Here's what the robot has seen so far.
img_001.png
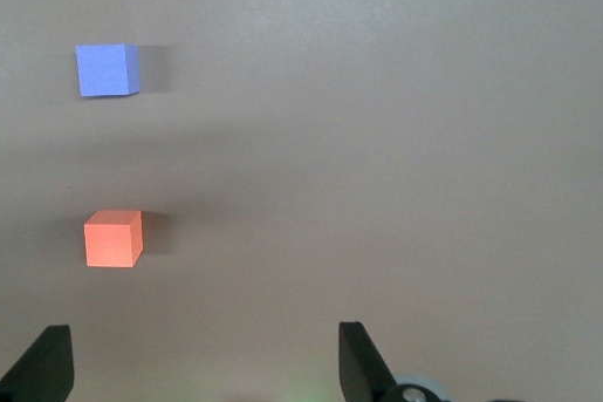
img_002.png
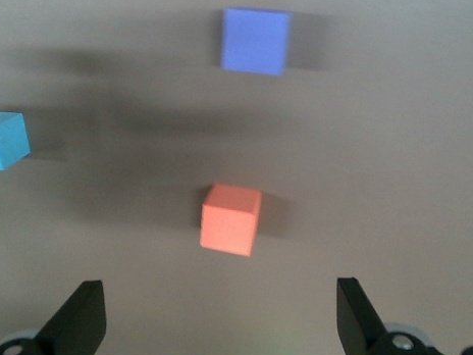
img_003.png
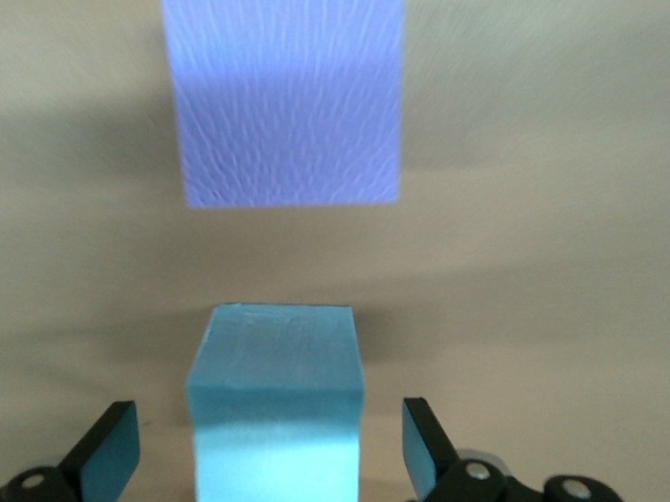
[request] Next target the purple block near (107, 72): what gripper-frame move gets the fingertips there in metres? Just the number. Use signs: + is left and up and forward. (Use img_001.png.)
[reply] 0.140, 0.127, 0.397
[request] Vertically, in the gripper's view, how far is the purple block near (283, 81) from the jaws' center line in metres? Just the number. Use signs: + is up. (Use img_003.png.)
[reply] 0.106
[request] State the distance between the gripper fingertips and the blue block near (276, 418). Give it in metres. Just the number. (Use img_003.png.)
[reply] 0.019
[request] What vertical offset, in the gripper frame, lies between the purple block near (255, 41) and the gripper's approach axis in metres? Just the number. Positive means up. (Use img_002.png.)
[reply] 0.132
